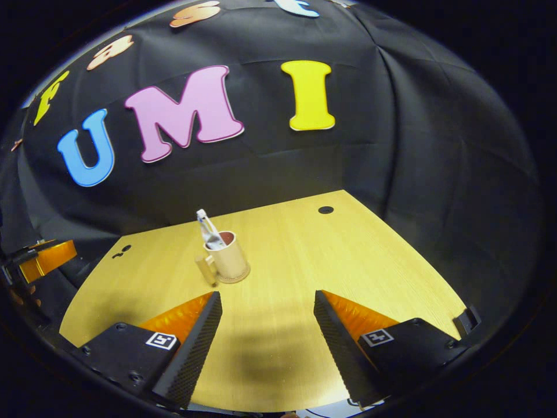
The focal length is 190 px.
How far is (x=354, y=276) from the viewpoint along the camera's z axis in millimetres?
356

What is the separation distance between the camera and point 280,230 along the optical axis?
1.849 ft

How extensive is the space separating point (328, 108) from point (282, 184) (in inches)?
14.27

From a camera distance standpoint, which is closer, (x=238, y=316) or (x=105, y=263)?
(x=238, y=316)

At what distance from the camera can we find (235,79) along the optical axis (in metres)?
0.435

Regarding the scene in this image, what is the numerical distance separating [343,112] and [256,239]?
1.881 feet

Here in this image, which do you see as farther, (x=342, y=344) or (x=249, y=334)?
(x=249, y=334)

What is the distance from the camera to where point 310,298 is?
319 mm

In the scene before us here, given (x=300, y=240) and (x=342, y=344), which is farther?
(x=300, y=240)

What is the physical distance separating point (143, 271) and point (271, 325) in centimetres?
43.6

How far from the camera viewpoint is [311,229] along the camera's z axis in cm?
54.4

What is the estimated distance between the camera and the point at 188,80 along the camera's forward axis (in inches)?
15.59

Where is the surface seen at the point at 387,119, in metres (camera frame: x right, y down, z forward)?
(0.440, -0.395, 0.561)

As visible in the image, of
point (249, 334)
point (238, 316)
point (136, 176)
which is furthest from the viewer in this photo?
point (136, 176)

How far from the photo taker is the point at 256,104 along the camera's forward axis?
1.637 ft

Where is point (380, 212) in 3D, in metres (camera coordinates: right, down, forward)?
(0.450, 0.012, 0.730)

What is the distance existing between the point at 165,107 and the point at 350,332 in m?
0.687

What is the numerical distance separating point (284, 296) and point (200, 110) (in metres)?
0.615

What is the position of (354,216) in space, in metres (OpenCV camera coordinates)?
(0.246, 0.027, 0.569)

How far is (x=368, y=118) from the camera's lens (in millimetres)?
566

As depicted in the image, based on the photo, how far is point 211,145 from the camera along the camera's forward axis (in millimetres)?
546

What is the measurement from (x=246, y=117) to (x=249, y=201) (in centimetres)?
34.8

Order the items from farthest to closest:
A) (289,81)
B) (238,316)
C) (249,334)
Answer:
(289,81) > (238,316) > (249,334)
